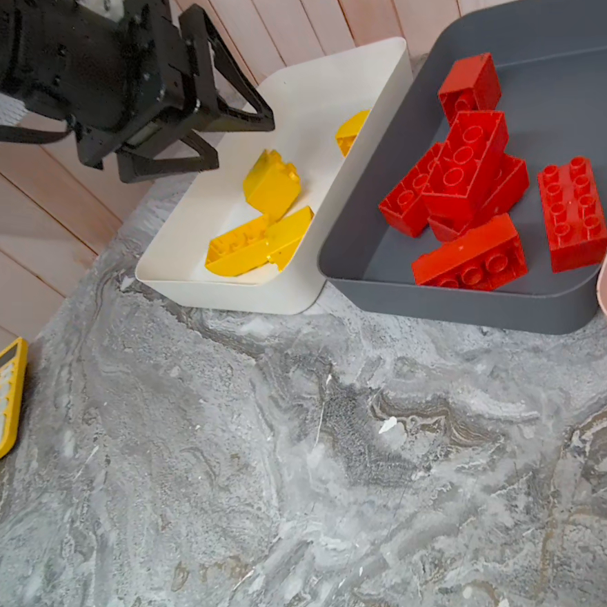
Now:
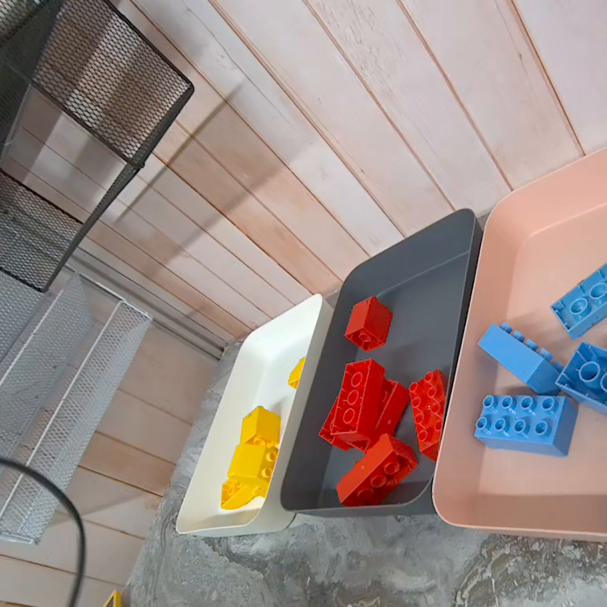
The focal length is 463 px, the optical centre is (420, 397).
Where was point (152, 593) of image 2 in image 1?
[75, 353]
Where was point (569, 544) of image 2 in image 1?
out of view
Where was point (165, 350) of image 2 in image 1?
hidden
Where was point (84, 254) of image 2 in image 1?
out of view
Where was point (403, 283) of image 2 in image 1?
[518, 64]
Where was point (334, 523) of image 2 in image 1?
[378, 320]
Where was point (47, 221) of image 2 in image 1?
out of view
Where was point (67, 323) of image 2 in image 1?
out of view
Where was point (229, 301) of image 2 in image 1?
[244, 30]
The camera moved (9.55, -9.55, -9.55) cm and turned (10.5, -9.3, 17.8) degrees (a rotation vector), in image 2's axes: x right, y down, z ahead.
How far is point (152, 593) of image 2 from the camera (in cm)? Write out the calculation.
In image 1: (75, 353)
Lens distortion: small, but non-square pixels can throw off triangulation
Depth by eye ~ 59.7 cm
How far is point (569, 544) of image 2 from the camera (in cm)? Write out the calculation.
In image 1: out of view, so can't triangulate
Depth by eye ~ 27.2 cm
